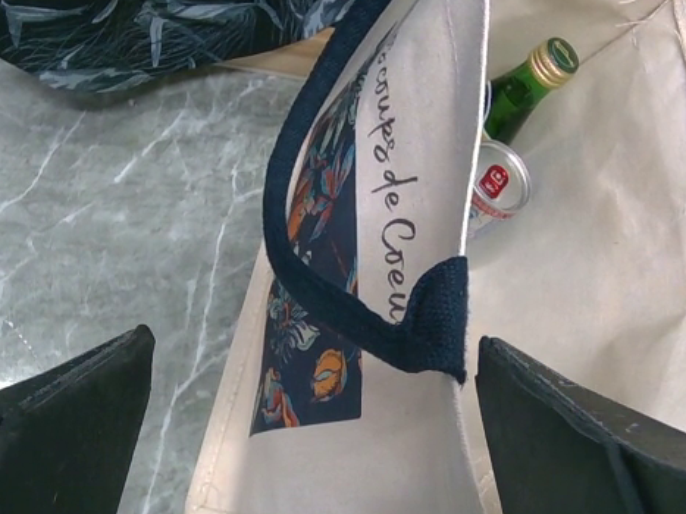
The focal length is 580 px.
From the wrist camera view, is the red-and-white can on the gripper's left side? no
Is the green bottle sitting left or right of the fingertips? Reply in plain English. Pretty sure it's right.
Give the along-axis distance from the fingertip plane to the green bottle. Use m. Reply in plain English. Approx. 0.234 m.
How far ahead of the fingertips, in the direction they point, is the red-and-white can? Use m. Reply in plain English. Around 0.199 m to go.
